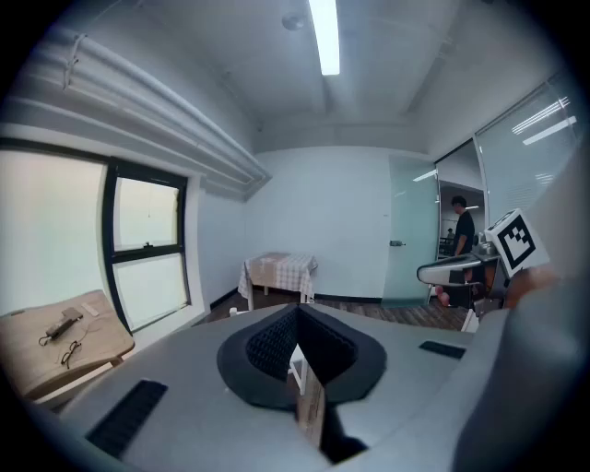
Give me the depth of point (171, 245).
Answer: Estimated at 1.326 m.
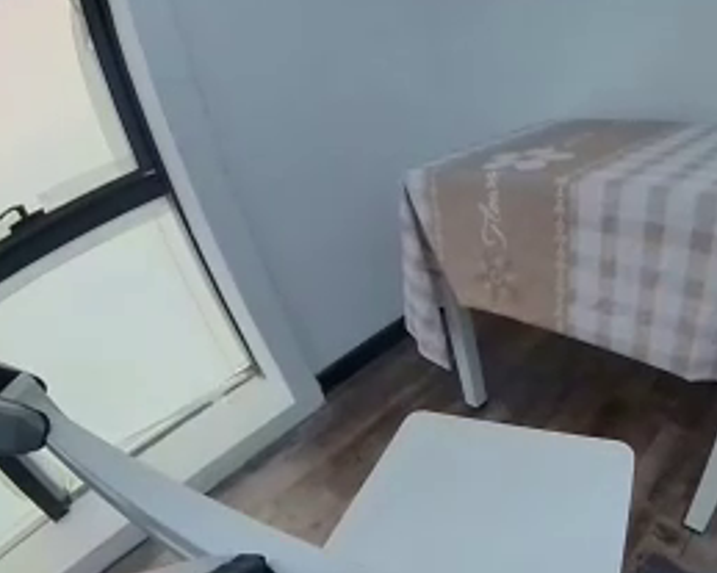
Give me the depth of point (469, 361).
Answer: Estimated at 1.150 m.
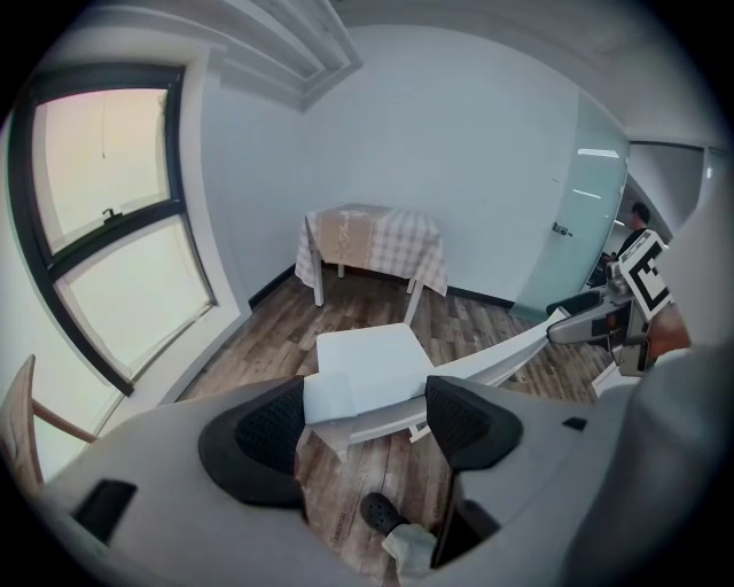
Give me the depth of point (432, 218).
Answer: Estimated at 1.372 m.
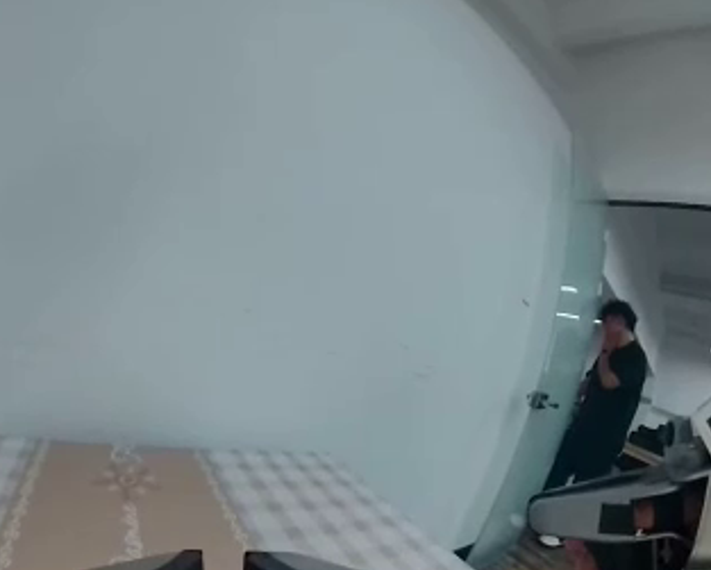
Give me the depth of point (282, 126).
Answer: Estimated at 0.864 m.
